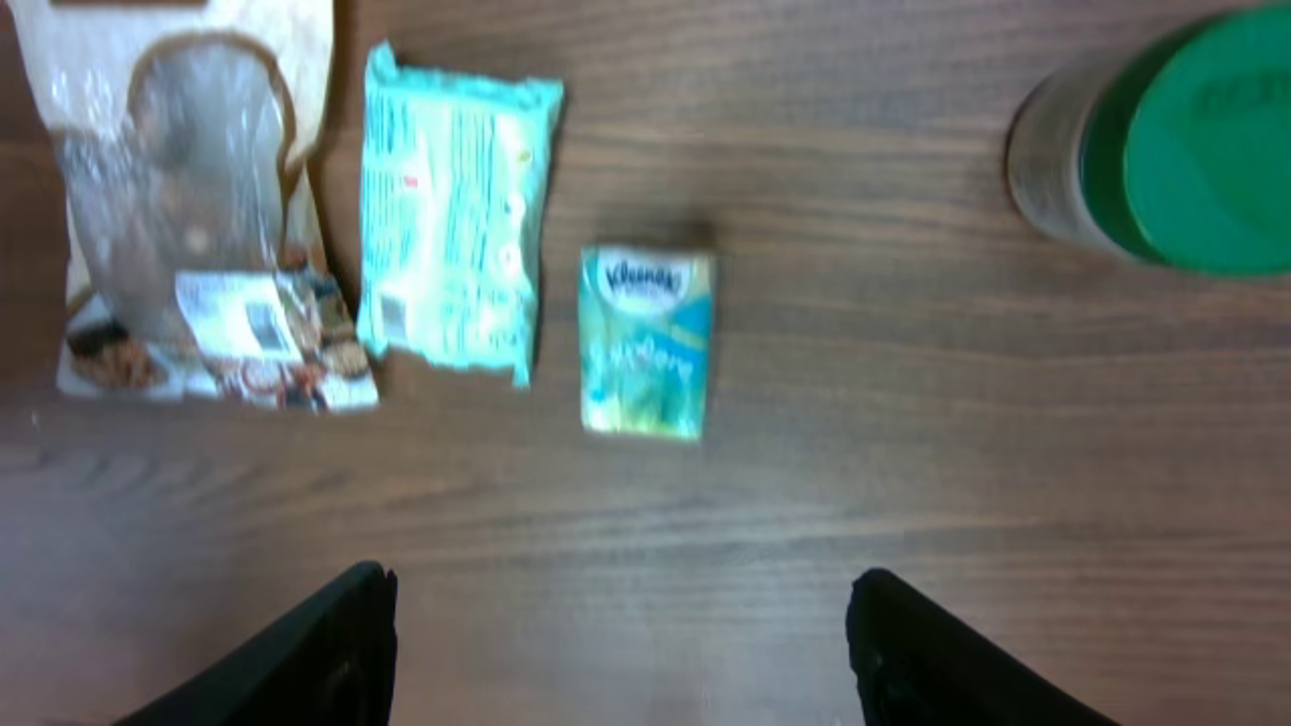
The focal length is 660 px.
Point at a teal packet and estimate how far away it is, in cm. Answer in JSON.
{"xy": [458, 130], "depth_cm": 24.4}
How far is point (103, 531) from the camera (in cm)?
37.0
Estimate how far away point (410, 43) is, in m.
0.27
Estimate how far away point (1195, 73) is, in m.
0.14
